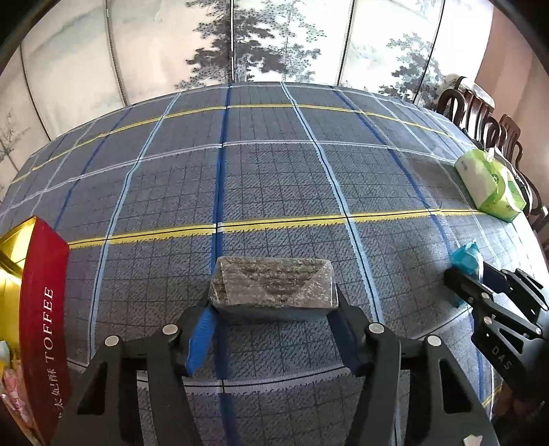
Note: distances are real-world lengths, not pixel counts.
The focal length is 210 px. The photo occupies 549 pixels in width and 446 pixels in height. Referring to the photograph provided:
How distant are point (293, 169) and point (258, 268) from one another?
122 mm

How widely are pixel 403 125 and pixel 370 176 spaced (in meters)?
0.215

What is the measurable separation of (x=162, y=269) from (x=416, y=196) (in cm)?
24.7

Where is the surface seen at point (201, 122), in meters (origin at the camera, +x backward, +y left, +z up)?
(-0.241, 0.095, 0.146)

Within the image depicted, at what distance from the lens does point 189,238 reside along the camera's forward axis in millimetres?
146

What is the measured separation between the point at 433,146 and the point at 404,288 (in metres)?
0.296

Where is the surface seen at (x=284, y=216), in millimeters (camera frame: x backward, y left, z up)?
(-162, -8, 13)

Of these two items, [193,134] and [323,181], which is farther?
[193,134]

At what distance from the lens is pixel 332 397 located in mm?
93

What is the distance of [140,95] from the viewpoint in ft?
2.041

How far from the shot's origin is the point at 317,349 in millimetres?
110

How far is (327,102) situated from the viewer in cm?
30.0

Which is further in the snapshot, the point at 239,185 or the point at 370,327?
the point at 239,185

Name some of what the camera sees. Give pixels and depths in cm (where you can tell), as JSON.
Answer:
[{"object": "grey speckled snack packet", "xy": [273, 281], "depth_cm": 9.8}, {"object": "plaid tablecloth", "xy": [275, 178], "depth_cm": 18.4}, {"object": "blue snack", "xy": [465, 257]}]

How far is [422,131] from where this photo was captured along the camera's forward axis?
0.296 m

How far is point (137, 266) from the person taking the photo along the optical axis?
0.131 metres

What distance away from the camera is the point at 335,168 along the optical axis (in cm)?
19.8
